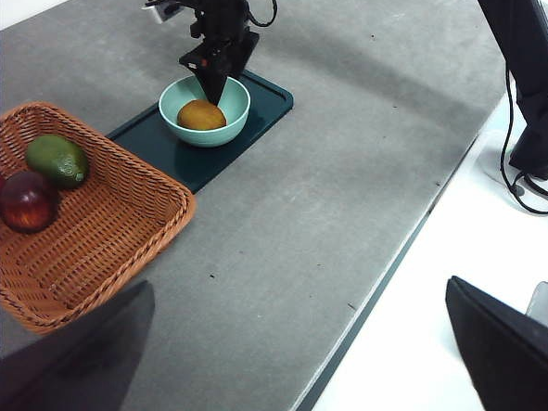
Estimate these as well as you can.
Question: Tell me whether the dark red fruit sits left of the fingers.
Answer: Yep.

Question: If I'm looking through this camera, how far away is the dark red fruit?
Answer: 45.2 centimeters from the camera.

